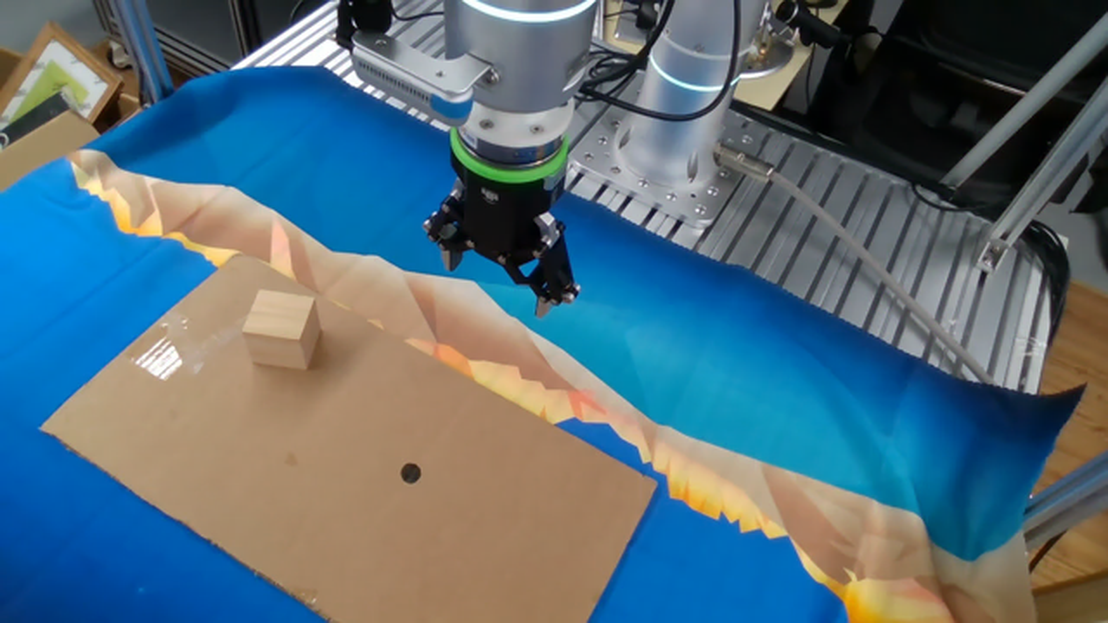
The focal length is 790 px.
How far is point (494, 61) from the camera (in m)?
0.494
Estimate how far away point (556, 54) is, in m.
0.495
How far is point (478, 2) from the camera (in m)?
0.471
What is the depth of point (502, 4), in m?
0.461
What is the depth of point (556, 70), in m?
0.505
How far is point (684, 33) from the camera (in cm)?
96.8
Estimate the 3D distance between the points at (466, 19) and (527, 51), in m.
0.042
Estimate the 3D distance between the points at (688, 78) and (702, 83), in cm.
1.9
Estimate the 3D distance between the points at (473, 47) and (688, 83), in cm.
58.1
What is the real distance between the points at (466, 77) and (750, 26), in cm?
56.9
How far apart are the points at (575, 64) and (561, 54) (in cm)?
2.0
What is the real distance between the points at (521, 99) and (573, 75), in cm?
3.9
